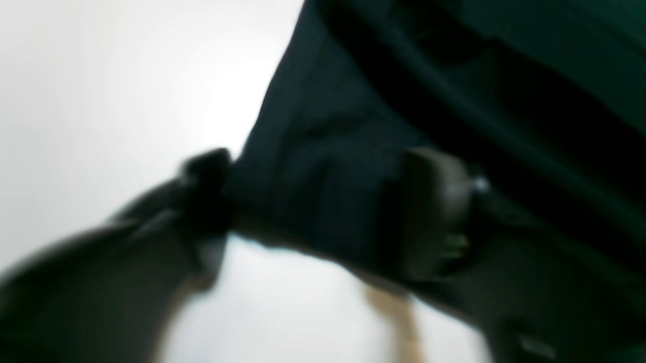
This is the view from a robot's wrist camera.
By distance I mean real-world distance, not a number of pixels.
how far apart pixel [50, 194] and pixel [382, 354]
12.9 centimeters
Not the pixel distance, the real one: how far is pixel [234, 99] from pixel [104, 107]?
4.8 centimeters
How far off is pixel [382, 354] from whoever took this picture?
11.0 centimeters
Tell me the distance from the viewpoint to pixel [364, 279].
11.1 centimeters
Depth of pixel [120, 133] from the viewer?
11.3 centimeters
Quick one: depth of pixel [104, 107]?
11.4 centimeters
